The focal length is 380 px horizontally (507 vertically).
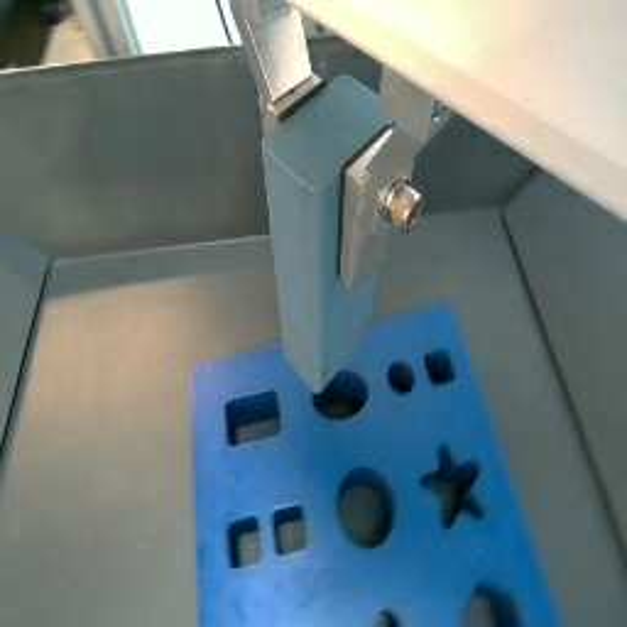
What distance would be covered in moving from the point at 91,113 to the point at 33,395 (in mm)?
209

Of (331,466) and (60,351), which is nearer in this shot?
(331,466)

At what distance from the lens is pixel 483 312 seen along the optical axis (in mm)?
388

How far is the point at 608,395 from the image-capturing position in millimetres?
321

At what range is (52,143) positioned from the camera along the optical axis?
0.358 metres

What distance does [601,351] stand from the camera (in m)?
0.330

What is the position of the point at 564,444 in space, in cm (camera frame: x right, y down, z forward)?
(22.8, 8.7, 33.5)

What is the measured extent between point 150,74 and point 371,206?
306 millimetres

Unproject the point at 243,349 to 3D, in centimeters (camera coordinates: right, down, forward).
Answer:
(-6.2, 2.7, 37.9)

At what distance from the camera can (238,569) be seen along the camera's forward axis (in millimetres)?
259

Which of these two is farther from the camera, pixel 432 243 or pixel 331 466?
pixel 432 243

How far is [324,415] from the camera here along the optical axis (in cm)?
34.3

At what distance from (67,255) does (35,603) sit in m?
0.260

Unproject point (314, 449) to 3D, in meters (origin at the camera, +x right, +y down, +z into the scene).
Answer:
(0.006, 0.078, 0.290)

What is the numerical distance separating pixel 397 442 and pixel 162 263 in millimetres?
288

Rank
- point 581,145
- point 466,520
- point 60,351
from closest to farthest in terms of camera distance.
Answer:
point 581,145 < point 466,520 < point 60,351

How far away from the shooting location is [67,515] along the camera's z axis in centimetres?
32.2

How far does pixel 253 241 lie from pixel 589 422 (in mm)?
349

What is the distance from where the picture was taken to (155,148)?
37.1 centimetres

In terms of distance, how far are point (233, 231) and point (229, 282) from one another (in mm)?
48

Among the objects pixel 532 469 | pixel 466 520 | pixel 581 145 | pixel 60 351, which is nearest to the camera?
pixel 581 145

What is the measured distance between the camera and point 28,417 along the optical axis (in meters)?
0.356

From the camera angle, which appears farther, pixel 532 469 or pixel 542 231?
pixel 542 231
